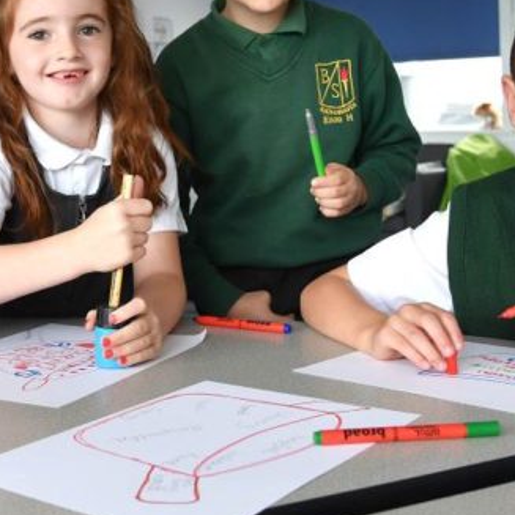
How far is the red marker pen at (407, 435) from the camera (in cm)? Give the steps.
Edges: (314, 438), (500, 427)
Real span across the line of sight: about 15.1 cm
Span in the image = sqrt((500 - 314)^2 + (438 - 427)^2) = 186 px
Focal length: about 960 px
Distance = focal length * real span / span in the image = 960 * 15.1 / 186 = 77.9 cm
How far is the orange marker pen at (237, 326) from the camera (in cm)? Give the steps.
Edges: (195, 320), (291, 329)
Real span across the line of sight: about 12.4 cm
Span in the image = sqrt((291 - 195)^2 + (329 - 320)^2) = 96 px
Distance = focal length * real span / span in the image = 960 * 12.4 / 96 = 124.0 cm
